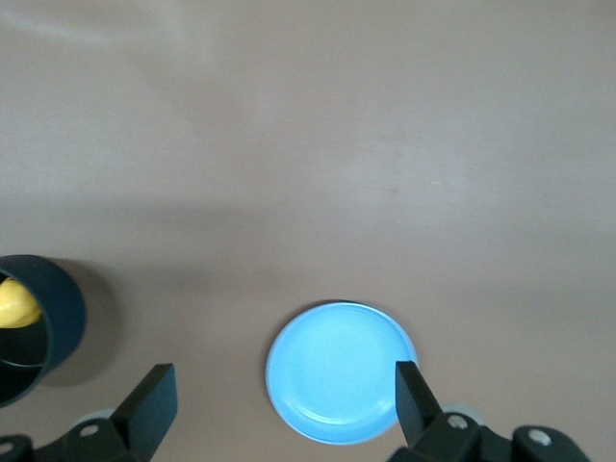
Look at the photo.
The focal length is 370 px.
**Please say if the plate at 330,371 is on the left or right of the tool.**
right

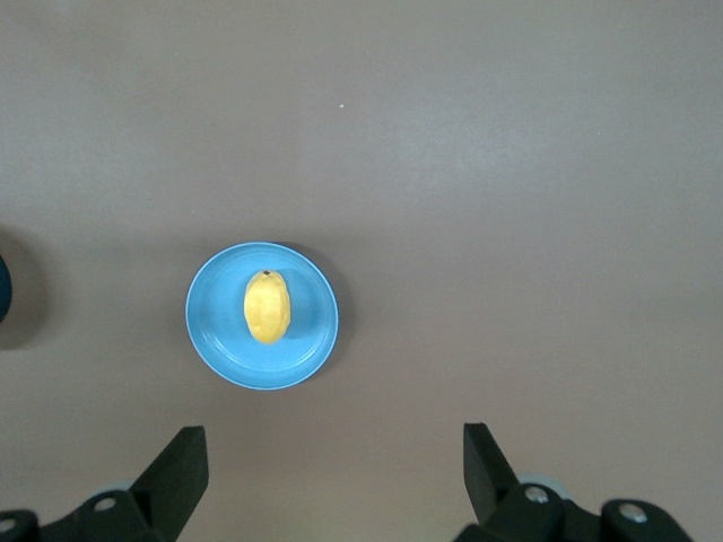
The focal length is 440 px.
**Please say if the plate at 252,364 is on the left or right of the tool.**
left

